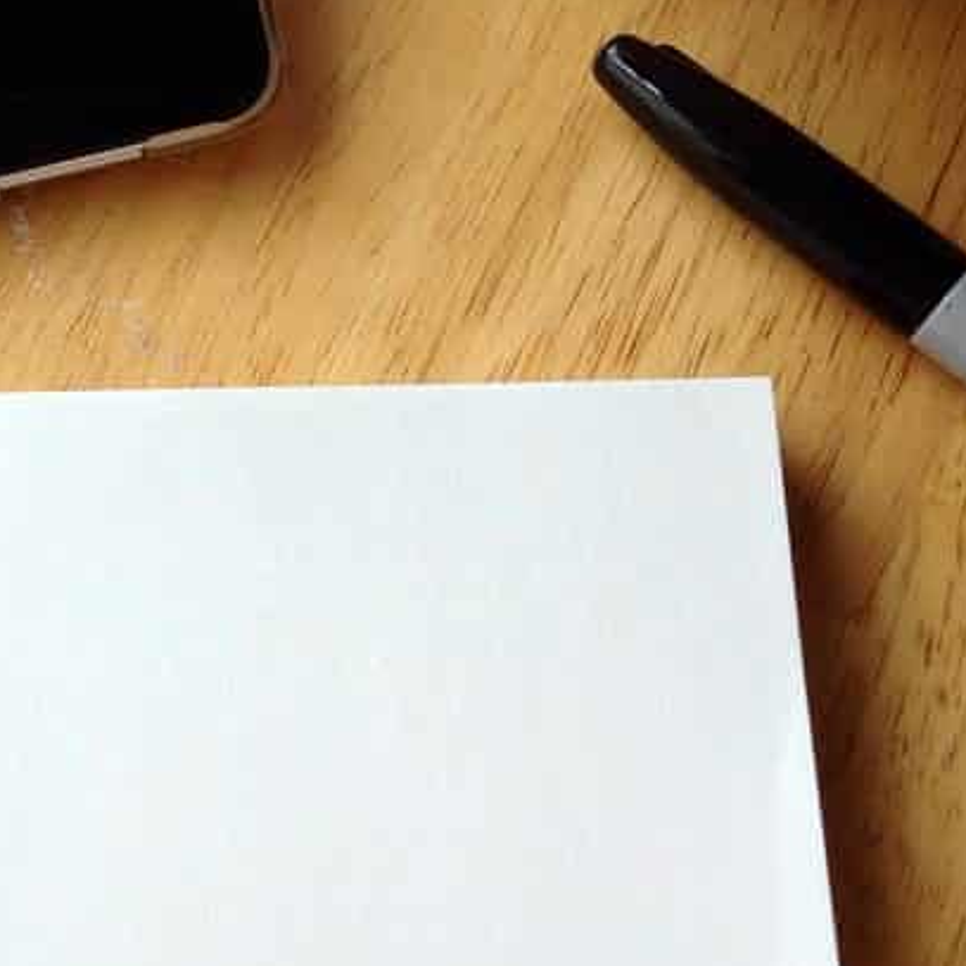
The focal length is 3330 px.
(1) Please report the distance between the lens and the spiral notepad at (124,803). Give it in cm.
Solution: 33.9 centimetres
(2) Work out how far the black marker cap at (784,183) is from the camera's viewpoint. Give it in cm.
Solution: 35.9 centimetres
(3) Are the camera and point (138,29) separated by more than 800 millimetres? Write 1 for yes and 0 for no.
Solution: 0
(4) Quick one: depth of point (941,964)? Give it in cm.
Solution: 33.9 centimetres
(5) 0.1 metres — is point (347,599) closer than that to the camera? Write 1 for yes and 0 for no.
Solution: 0
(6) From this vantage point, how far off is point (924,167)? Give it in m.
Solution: 0.368 metres
